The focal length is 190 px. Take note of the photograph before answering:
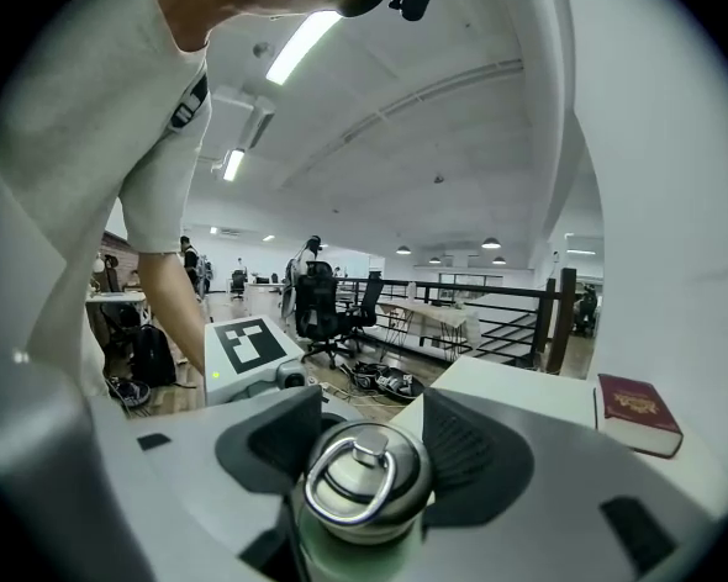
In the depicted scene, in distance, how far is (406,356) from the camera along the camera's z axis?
2.454 m

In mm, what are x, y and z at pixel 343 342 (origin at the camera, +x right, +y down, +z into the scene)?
(-317, 790, 2800)

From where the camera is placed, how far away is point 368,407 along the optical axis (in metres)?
1.361

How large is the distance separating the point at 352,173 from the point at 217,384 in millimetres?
4768

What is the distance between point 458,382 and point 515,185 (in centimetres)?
506.1

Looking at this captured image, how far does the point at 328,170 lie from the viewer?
381.7cm

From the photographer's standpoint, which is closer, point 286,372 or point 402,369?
point 286,372

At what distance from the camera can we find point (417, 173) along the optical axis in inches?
148.33

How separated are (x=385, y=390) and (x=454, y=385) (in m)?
1.306

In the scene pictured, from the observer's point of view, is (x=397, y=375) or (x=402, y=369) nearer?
(x=397, y=375)

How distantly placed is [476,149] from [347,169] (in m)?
2.717

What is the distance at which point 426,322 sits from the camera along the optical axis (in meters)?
2.085

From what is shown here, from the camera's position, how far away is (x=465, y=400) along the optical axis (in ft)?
0.211

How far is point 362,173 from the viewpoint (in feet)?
12.895

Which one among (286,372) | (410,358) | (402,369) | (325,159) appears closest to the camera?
(286,372)

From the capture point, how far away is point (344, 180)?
13.895ft

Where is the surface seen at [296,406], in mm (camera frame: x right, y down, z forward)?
(-29, 48, 68)
